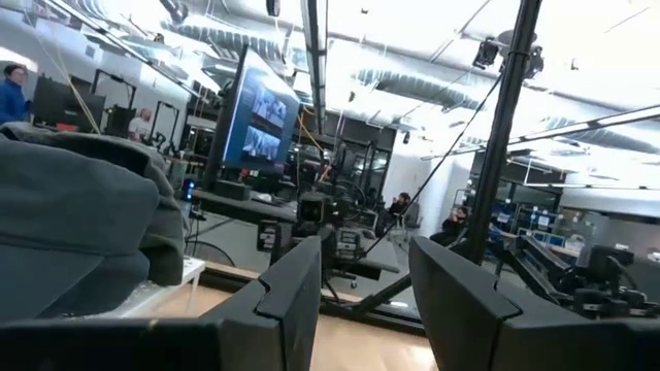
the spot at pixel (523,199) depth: 225.5 in
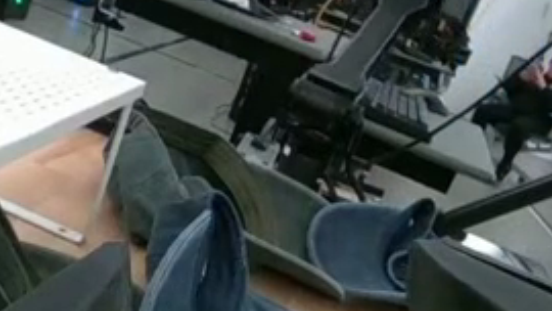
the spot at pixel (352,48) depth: 31.3 in
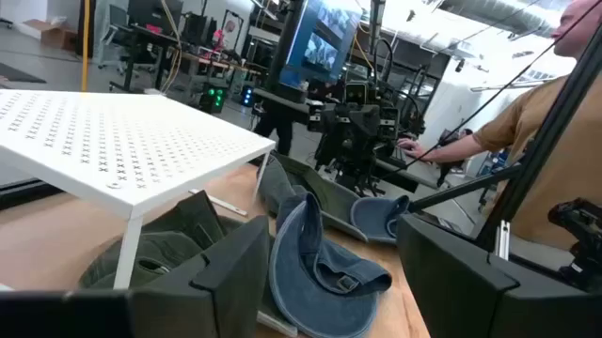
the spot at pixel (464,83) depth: 190.8 in
